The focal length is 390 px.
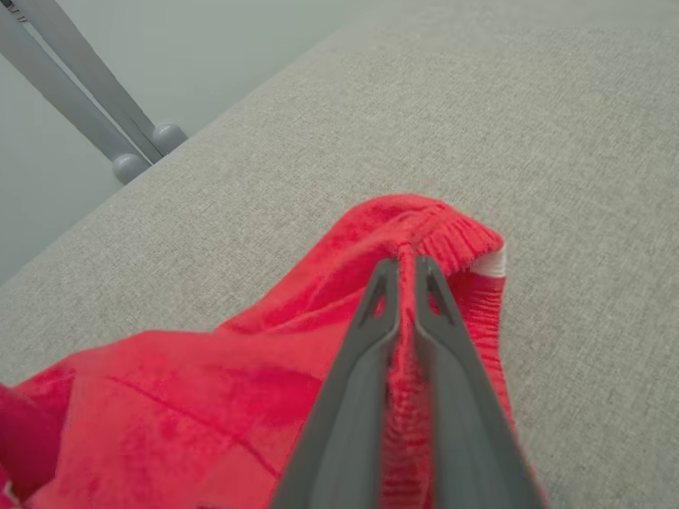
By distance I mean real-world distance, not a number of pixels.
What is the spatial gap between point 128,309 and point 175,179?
104 millimetres

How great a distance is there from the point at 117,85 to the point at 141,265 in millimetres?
383

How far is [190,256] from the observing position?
0.229 meters

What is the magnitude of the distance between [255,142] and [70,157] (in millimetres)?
361

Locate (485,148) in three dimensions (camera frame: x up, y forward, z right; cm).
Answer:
(6.2, 21.2, 8.4)

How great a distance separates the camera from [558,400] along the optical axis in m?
0.136

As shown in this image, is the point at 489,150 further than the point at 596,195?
Yes

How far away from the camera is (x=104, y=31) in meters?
0.468

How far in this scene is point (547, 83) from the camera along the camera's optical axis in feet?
0.755

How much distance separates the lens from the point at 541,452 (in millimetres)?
130

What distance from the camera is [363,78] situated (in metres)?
0.286

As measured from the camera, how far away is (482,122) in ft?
0.735

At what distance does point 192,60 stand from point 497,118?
476 mm

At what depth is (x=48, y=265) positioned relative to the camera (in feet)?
0.916

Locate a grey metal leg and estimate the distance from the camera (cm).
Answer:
(107, 82), 49.9 cm

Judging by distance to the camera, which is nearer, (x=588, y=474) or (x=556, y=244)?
(x=588, y=474)

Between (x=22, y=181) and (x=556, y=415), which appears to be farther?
(x=22, y=181)

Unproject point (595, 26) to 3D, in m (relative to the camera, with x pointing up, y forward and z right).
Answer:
(0.171, 0.253, 0.189)
